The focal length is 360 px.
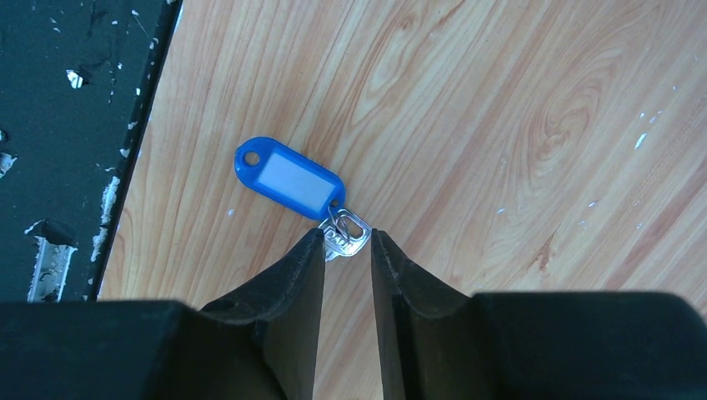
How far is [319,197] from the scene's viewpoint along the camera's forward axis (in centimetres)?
15.3

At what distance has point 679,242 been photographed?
214mm

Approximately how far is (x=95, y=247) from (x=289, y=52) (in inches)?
4.37

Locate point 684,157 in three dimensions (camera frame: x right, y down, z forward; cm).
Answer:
(17.8, -2.1, 18.9)

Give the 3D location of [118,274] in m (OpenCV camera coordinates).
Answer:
(-0.099, 0.033, 0.153)

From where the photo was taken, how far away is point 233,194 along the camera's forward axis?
149 millimetres

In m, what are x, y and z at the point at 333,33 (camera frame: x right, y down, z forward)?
(-0.006, -0.061, 0.132)

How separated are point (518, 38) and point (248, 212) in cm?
13.4

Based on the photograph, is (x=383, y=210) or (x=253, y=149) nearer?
(x=253, y=149)

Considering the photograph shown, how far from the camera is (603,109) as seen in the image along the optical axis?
0.167 meters

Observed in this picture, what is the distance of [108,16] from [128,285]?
0.351 ft

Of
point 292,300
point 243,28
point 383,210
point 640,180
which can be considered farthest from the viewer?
point 640,180

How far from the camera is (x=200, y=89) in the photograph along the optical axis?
13.0 cm

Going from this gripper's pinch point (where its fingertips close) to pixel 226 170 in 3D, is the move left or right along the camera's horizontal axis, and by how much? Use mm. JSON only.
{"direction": "left", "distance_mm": 44}

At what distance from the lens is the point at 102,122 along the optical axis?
127 mm

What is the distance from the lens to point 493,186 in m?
0.172

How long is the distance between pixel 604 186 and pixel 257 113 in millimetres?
177

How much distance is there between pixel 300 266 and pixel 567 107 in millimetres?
143

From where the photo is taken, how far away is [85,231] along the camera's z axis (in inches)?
5.56

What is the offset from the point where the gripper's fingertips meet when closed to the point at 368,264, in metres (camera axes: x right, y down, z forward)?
(0.015, 0.015, 0.027)

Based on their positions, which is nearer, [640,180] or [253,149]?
[253,149]

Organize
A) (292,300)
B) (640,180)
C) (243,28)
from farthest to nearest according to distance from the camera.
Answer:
1. (640,180)
2. (243,28)
3. (292,300)

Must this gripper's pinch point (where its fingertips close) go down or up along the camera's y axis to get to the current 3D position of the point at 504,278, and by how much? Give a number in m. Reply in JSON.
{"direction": "down", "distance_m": 0.027}

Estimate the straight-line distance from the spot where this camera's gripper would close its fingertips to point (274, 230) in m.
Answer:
0.029

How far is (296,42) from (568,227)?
6.59 inches

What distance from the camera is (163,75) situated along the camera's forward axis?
12.6 cm

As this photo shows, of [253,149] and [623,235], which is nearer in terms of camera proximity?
[253,149]
